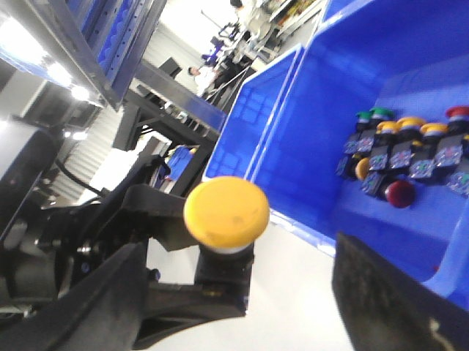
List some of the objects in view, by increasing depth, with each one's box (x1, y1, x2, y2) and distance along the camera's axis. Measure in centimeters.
- blue plastic bin: [249, 0, 469, 309]; 58.1 cm
- blue plastic bin: [204, 45, 304, 179]; 113.2 cm

